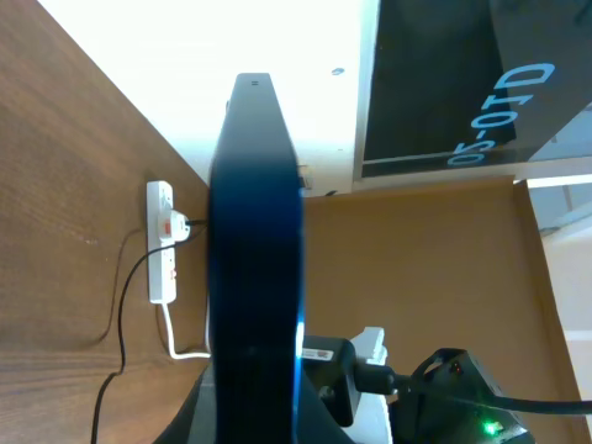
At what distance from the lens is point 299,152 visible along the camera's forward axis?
869 millimetres

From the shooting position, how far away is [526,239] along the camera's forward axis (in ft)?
3.33

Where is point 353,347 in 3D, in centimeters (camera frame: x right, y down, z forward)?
(3.2, 7.1, 23.0)

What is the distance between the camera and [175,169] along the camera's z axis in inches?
31.59

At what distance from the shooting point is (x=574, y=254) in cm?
176.3

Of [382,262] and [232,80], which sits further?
[382,262]

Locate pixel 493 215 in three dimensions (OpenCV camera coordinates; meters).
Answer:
(0.490, -0.017, 1.046)

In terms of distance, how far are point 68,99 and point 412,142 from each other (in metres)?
0.72

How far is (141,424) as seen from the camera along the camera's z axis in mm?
579

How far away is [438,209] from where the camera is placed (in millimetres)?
1075

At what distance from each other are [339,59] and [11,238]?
47.8 cm

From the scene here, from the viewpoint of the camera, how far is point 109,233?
53.6cm

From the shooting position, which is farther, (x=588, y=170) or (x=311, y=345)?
(x=588, y=170)

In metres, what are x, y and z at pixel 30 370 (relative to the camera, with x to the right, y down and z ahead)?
(-0.264, 0.148, 0.371)

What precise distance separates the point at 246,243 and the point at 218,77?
1.967 ft

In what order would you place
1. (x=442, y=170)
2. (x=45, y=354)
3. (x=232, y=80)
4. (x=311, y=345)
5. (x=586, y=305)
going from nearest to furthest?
(x=311, y=345), (x=45, y=354), (x=232, y=80), (x=442, y=170), (x=586, y=305)

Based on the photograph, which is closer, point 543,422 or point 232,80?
point 232,80

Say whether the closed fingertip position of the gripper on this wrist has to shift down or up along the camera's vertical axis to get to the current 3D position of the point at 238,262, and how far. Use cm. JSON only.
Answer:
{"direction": "up", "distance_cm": 2.9}

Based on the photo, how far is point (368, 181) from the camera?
1116 millimetres

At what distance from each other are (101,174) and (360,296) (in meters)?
0.72

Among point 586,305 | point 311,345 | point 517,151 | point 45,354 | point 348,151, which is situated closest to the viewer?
point 311,345

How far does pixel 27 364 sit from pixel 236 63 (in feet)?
1.50

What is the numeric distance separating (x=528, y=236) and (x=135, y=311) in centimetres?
90.5

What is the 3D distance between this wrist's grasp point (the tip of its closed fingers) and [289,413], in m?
0.04

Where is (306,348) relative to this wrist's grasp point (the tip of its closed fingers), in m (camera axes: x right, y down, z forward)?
(0.016, 0.037, 0.131)

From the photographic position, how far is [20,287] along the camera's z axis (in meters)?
0.37

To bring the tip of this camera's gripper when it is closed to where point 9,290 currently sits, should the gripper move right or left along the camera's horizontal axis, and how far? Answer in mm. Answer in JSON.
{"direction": "left", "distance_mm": 263}
